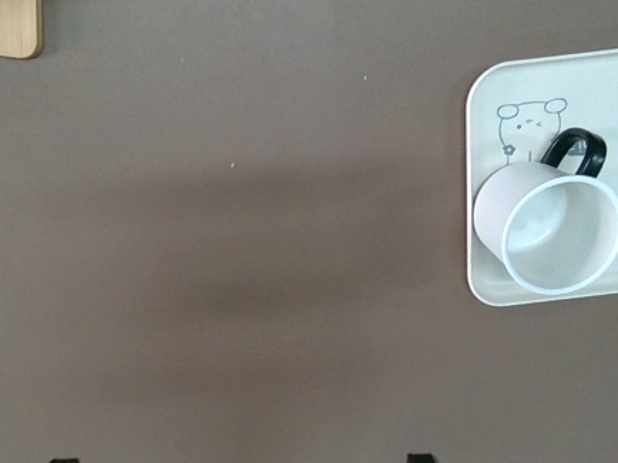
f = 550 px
To set a sponge in the same half of the image as the cup, should the robot put it in the left or right half? right
Should someone behind the camera, looking the same way, grab the black loop handle with their left or right hand if they want to reach across their body? left
